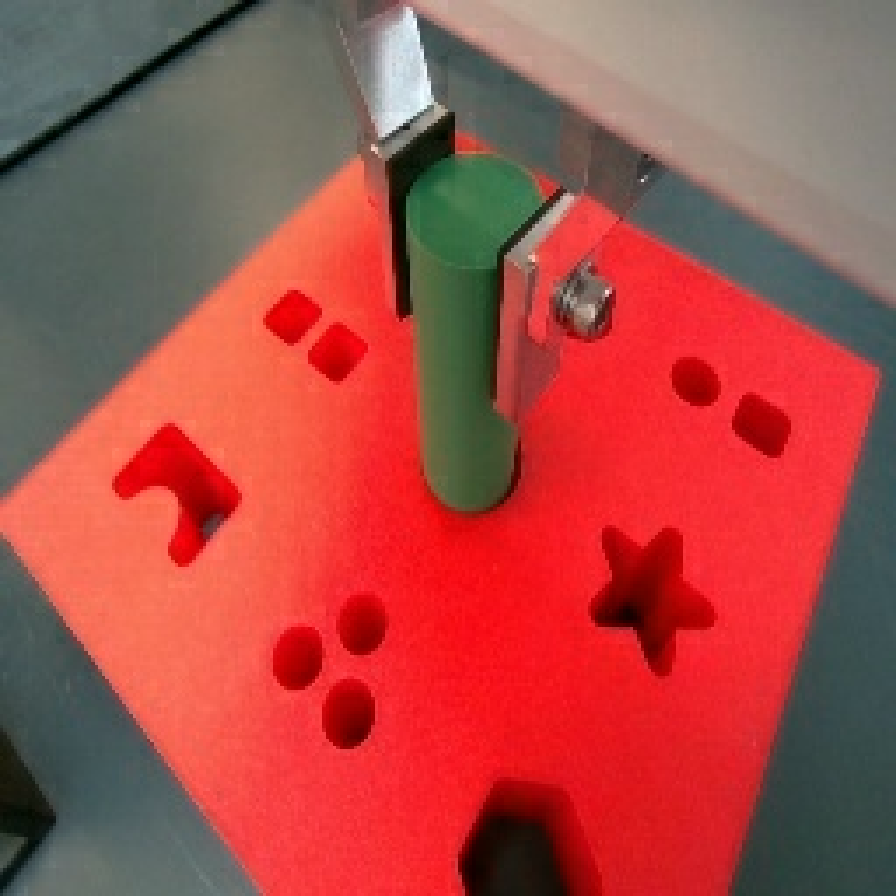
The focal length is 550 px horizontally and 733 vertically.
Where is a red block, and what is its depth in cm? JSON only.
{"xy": [348, 670], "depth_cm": 15.8}
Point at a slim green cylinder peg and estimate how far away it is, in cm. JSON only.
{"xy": [463, 211], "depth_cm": 12.4}
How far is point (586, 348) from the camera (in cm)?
20.9
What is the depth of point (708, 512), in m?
0.18
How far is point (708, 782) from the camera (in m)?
0.14
